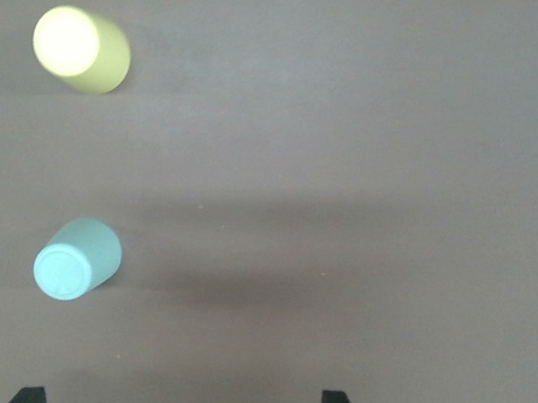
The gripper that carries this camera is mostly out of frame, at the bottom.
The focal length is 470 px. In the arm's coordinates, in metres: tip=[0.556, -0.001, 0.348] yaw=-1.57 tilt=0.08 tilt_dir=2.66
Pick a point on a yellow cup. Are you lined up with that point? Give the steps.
Yellow cup: at (78, 43)
Where the gripper would land: (218, 225)
Gap right in the image ≈ -0.114 m
Gap up in the image ≈ 0.173 m
Image right, in the arm's axes = (cos(yaw), sin(yaw)) = (cos(-1.57), sin(-1.57)) = (0.001, -1.000)
Image up, in the arm's axes = (-sin(yaw), cos(yaw)) = (1.000, 0.001)
Move = gap right × image right + gap up × image up = -0.114 × (0.001, -1.000) + 0.173 × (1.000, 0.001) = (0.173, 0.114) m
New position = tip + move = (0.556, -0.001) + (0.173, 0.114) = (0.729, 0.113) m
Distance to move = √(0.173² + 0.114²) = 0.207 m
Lined up (within 0.02 m)? 0.207 ≥ 0.02, so no
